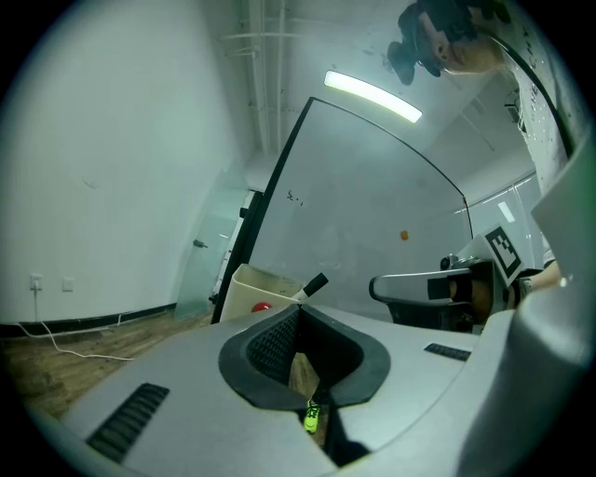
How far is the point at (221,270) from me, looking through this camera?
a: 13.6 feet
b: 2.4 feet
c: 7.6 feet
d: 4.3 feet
c
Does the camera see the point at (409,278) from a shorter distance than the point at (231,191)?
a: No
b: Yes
b
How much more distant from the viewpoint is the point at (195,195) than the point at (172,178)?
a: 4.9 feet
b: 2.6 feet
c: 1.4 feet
c
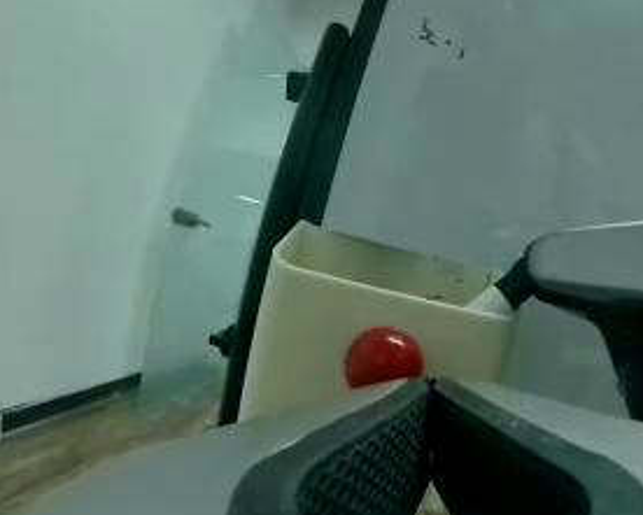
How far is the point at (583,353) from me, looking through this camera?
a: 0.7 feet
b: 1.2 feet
a
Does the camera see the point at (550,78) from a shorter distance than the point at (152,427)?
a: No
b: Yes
b
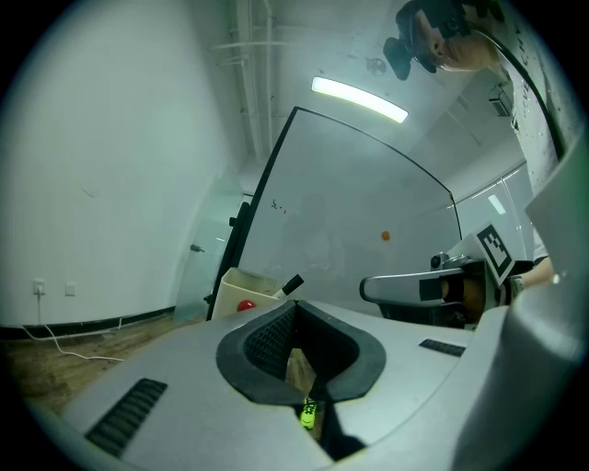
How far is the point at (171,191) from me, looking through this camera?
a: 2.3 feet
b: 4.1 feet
b
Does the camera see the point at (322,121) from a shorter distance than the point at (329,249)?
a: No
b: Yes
a
